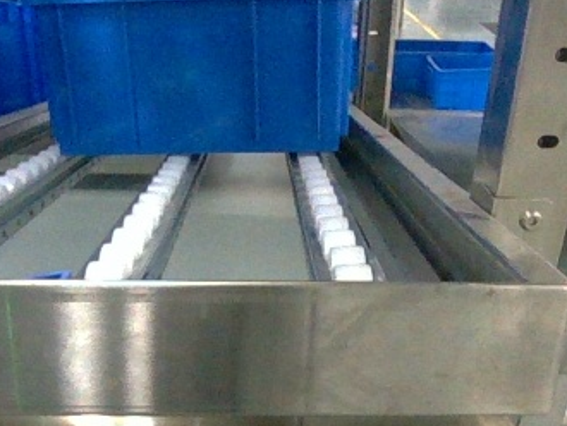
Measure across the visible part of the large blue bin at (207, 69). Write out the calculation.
Physical size: about 31.5 cm
Endpoints: (47, 75), (350, 65)
Apparent size = sqrt((350 - 47)^2 + (75 - 65)^2) = 303 px
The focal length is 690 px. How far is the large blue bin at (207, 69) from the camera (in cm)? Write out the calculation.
Distance = focal length * physical size / apparent size = 690 * 31.5 / 303 = 71.7 cm
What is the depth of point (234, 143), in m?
0.748
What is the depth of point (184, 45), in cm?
70.6
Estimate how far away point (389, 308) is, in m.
0.304
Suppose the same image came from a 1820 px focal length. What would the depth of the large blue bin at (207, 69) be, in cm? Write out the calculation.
Distance = focal length * physical size / apparent size = 1820 * 31.5 / 303 = 189.2 cm
